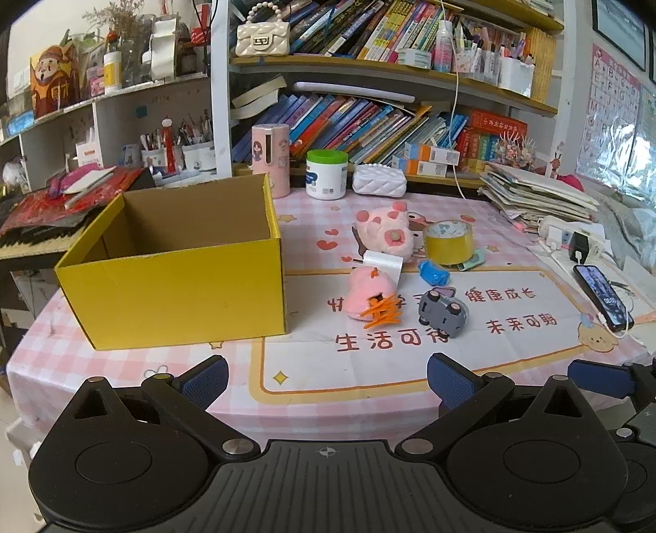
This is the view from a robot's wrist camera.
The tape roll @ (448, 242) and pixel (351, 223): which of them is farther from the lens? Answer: pixel (351, 223)
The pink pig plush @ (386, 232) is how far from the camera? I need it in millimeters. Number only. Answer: 435
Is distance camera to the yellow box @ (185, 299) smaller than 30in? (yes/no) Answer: Yes
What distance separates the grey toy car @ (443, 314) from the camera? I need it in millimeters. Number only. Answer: 339
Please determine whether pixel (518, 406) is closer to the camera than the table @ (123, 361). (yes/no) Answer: Yes
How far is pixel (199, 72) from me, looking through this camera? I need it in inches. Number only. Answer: 24.4
